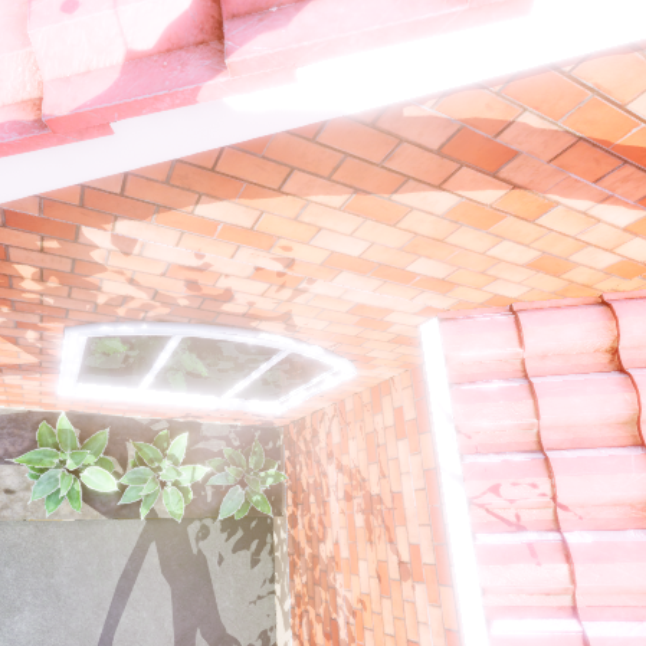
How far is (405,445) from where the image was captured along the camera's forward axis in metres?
3.47

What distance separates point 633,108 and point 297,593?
449 centimetres

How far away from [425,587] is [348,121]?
2.93 m

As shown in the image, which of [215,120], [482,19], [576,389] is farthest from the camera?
[576,389]

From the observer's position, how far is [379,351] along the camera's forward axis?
3180 mm

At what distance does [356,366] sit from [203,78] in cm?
265

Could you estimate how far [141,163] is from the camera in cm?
109

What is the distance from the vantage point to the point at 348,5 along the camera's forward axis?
90 centimetres

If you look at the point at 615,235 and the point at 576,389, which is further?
the point at 576,389

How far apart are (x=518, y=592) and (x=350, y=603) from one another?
204 centimetres

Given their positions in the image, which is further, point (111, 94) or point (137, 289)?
point (137, 289)

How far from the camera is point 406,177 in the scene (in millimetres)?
1684

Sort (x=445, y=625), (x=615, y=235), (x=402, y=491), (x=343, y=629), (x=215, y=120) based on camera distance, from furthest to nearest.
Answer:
(x=343, y=629) > (x=402, y=491) > (x=445, y=625) > (x=615, y=235) > (x=215, y=120)

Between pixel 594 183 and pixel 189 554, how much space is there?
4.51 metres

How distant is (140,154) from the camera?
1070 mm

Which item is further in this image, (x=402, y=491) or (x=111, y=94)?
(x=402, y=491)

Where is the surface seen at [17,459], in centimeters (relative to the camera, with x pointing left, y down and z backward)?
(259, 116, -352)

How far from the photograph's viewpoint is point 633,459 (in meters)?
2.22

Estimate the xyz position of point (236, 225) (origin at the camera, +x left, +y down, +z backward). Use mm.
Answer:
(344, -369, -1816)

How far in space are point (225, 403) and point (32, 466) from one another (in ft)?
5.84

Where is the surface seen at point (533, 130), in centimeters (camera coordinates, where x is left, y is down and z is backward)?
(-62, -57, -156)

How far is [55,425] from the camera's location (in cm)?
401

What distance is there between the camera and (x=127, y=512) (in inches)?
159
